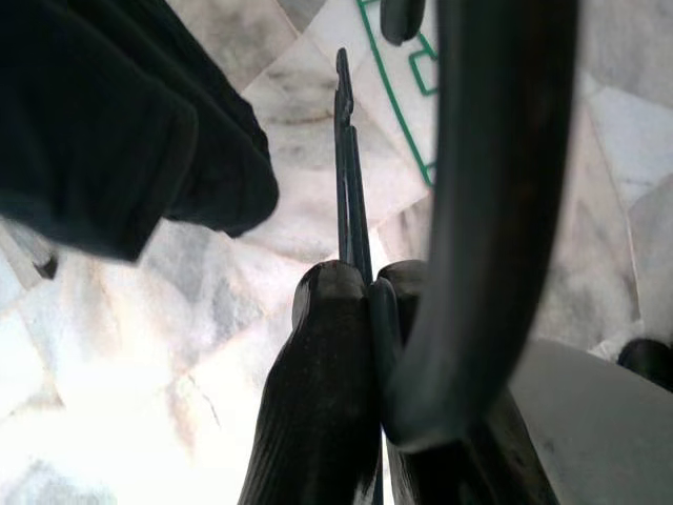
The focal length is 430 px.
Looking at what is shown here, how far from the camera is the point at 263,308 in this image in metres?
0.660

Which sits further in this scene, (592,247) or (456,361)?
(592,247)

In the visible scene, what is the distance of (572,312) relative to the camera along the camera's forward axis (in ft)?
1.956

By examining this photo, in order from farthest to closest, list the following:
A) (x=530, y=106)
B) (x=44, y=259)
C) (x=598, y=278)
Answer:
1. (x=44, y=259)
2. (x=598, y=278)
3. (x=530, y=106)

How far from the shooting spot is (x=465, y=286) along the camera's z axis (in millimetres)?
65

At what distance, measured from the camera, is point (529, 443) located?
60 millimetres

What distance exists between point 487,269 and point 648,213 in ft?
2.212

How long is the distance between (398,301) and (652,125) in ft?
2.337

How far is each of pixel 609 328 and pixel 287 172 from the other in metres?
0.517

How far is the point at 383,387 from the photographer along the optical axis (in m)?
0.071

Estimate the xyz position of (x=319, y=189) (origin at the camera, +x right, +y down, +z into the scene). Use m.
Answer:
(-0.034, -0.096, 0.665)

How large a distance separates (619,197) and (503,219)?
0.661 m

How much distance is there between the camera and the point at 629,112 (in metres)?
0.613

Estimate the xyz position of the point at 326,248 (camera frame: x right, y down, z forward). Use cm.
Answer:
(-2.2, -0.5, 65.3)

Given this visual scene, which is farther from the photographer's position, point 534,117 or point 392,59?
point 392,59

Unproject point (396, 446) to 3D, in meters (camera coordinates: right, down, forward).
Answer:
(0.009, 0.032, 0.069)

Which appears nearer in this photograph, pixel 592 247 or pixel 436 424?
pixel 436 424

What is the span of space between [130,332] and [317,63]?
0.529 metres

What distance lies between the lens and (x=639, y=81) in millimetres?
616

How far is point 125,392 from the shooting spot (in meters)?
0.677

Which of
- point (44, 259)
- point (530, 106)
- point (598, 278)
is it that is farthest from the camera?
point (44, 259)

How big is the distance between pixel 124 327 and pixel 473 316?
0.737m

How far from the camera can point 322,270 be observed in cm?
9.2
